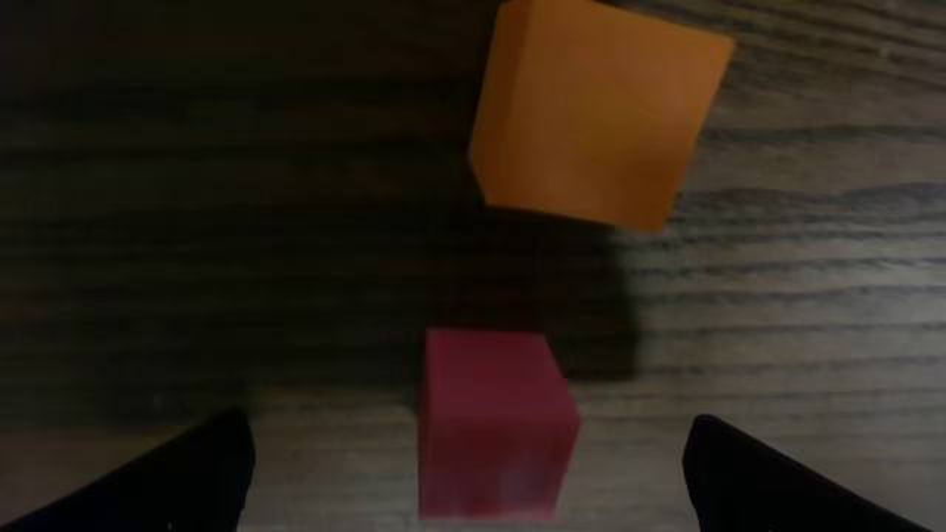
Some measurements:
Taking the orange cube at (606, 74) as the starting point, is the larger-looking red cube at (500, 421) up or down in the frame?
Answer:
Down
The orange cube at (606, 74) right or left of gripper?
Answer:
Right
